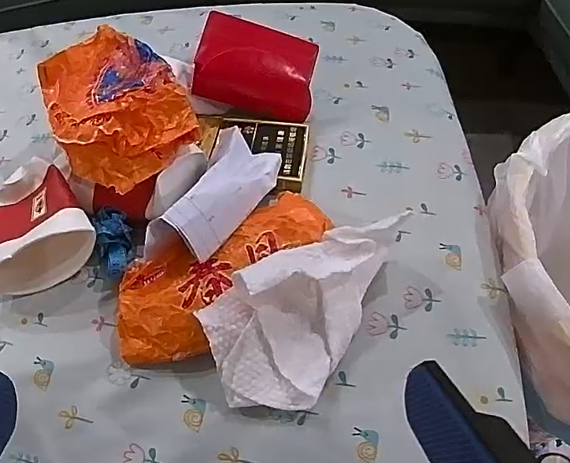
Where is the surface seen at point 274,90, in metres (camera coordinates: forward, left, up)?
(0.352, 0.006, 0.105)

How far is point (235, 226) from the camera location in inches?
11.18

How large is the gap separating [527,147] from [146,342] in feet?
0.956

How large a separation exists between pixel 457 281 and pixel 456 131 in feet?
0.451

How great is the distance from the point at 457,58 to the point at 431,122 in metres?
0.886

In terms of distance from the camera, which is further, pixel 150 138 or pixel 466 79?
pixel 466 79

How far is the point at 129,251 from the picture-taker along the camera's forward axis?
305 millimetres

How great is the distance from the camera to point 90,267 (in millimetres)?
306

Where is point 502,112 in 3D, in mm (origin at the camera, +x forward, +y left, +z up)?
(1024, -514, 268)

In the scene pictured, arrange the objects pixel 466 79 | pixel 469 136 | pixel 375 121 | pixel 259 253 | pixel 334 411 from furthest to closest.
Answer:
pixel 466 79 → pixel 469 136 → pixel 375 121 → pixel 259 253 → pixel 334 411

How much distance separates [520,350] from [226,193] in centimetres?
21.7

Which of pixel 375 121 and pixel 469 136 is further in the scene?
pixel 469 136

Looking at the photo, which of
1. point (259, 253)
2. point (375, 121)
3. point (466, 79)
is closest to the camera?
point (259, 253)

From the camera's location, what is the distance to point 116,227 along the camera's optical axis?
0.296 meters

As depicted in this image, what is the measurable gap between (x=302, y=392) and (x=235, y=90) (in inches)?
8.73

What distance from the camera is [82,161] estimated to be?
28.2 cm

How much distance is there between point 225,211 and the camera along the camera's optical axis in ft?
0.910

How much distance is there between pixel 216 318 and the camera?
253mm

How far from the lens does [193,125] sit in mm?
286

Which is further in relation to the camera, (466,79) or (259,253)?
(466,79)

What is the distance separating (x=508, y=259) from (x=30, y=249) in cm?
31.0

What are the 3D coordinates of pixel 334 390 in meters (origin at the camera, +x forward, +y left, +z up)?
(0.262, -0.029, -0.089)

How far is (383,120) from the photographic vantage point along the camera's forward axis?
379 millimetres
